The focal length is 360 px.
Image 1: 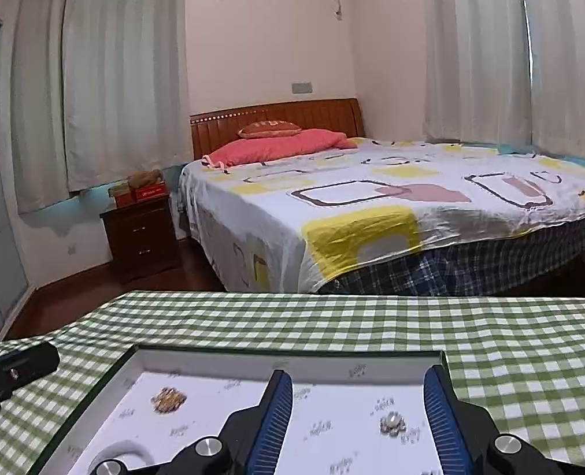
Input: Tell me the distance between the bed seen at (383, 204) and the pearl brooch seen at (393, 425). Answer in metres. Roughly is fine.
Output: about 0.48m
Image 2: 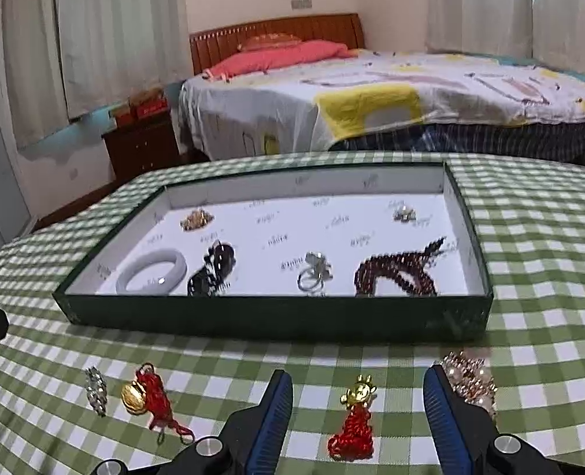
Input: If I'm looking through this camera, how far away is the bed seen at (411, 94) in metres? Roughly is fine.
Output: about 0.62m
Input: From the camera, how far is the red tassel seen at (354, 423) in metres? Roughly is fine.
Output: about 0.14m
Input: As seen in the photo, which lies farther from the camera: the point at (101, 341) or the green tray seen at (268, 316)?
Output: the point at (101, 341)
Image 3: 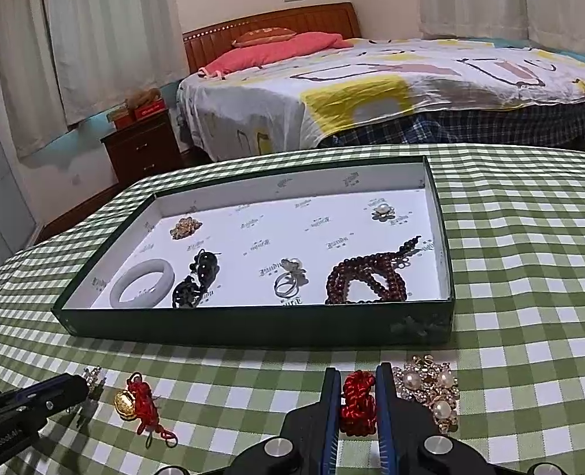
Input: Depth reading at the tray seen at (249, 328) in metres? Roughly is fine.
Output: about 0.21m
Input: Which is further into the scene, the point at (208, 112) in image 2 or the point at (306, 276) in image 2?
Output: the point at (208, 112) in image 2
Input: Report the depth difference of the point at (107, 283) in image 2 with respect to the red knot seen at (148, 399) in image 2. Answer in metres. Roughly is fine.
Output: about 0.14m
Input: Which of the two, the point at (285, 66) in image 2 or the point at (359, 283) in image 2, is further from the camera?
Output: the point at (285, 66) in image 2
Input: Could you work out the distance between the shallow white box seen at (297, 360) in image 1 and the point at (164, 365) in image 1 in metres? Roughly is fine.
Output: about 0.16m
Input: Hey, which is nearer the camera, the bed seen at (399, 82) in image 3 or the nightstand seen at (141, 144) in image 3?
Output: the bed
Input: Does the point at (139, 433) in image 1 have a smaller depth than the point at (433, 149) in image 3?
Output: yes
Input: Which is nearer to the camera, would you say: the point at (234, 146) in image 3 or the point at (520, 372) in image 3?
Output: the point at (520, 372) in image 3
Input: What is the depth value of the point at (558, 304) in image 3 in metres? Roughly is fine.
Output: about 0.18m
